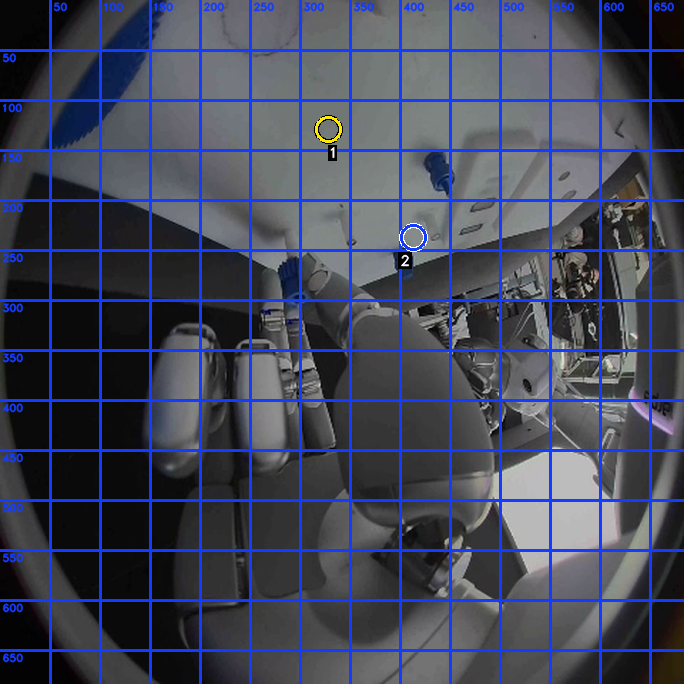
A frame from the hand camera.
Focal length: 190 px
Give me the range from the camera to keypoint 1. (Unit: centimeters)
6.3 cm.
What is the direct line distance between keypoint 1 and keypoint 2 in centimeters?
13.2 cm.
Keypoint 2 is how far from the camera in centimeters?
16.8 cm.
